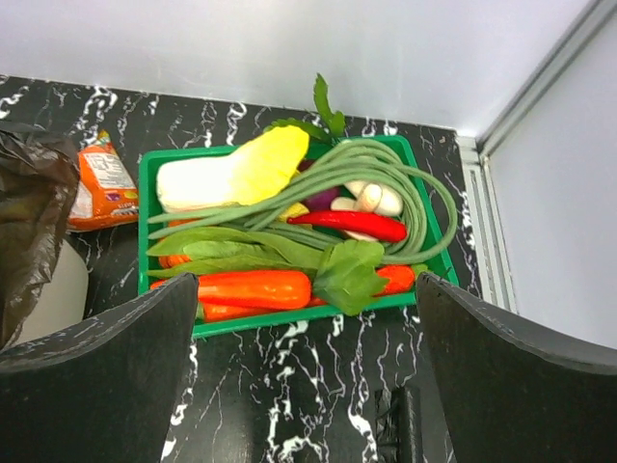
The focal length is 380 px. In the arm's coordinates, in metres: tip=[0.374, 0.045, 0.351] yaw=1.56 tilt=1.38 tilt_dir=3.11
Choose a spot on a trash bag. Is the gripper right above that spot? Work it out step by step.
Trash bag: pixel (40, 174)
Where the gripper would land: (282, 390)
Offset right in the image ≈ -0.190 m
Offset up in the image ≈ 0.118 m
Image right, in the arm's axes = (cos(yaw), sin(yaw)) = (cos(1.56), sin(1.56)) = (0.011, 1.000)
Image up, in the arm's axes = (-sin(yaw), cos(yaw)) = (-1.000, 0.011)
Move = offset right × image right + offset up × image up = -0.190 × (0.011, 1.000) + 0.118 × (-1.000, 0.011) = (-0.120, -0.189) m
Goal = tip + move = (0.374, 0.045) + (-0.120, -0.189) = (0.254, -0.144) m
Distance to move = √((-0.120)² + (-0.189)²) = 0.224 m
Lined up (within 0.02 m)? 0.224 ≥ 0.02, so no
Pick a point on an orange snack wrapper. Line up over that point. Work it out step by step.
Orange snack wrapper: pixel (106, 203)
Where the gripper would land: (282, 390)
Offset right in the image ≈ -0.235 m
Offset up in the image ≈ 0.213 m
Image right, in the arm's axes = (cos(yaw), sin(yaw)) = (cos(1.56), sin(1.56)) = (0.011, 1.000)
Image up, in the arm's axes = (-sin(yaw), cos(yaw)) = (-1.000, 0.011)
Move = offset right × image right + offset up × image up = -0.235 × (0.011, 1.000) + 0.213 × (-1.000, 0.011) = (-0.216, -0.233) m
Goal = tip + move = (0.374, 0.045) + (-0.216, -0.233) = (0.158, -0.188) m
Distance to move = √((-0.216)² + (-0.233)²) = 0.318 m
Already lined up (within 0.02 m)? 0.318 ≥ 0.02, so no
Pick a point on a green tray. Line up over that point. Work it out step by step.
Green tray: pixel (440, 264)
Where the gripper would land: (282, 390)
Offset right in the image ≈ 0.190 m
Offset up in the image ≈ 0.143 m
Image right, in the arm's axes = (cos(yaw), sin(yaw)) = (cos(1.56), sin(1.56)) = (0.011, 1.000)
Image up, in the arm's axes = (-sin(yaw), cos(yaw)) = (-1.000, 0.011)
Move = offset right × image right + offset up × image up = 0.190 × (0.011, 1.000) + 0.143 × (-1.000, 0.011) = (-0.141, 0.192) m
Goal = tip + move = (0.374, 0.045) + (-0.141, 0.192) = (0.233, 0.237) m
Distance to move = √((-0.141)² + 0.192²) = 0.238 m
Already lined up (within 0.02 m)? 0.238 ≥ 0.02, so no
